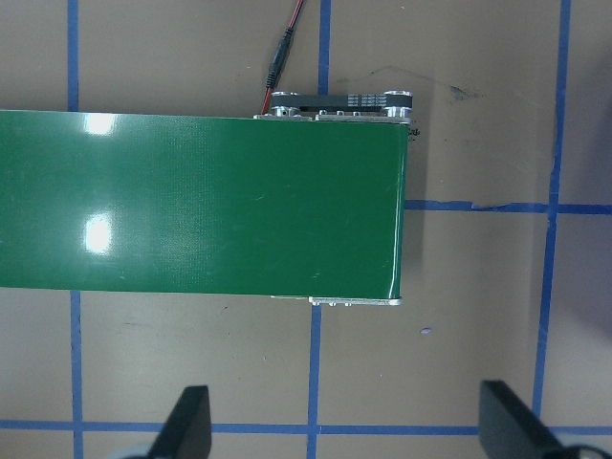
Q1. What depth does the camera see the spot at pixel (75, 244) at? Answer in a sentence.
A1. The estimated depth of the spot at pixel (75, 244) from the camera is 374 millimeters.

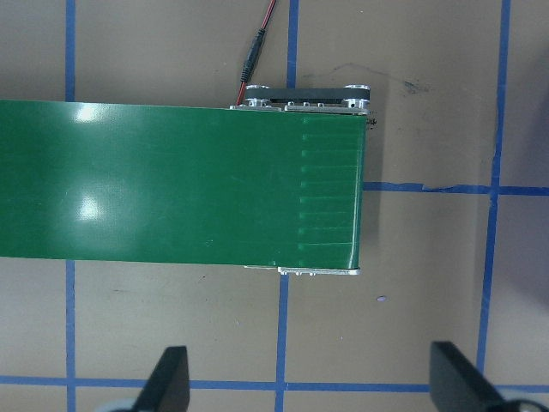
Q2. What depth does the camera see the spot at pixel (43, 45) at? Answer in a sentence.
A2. The estimated depth of the spot at pixel (43, 45) from the camera is 429 millimeters.

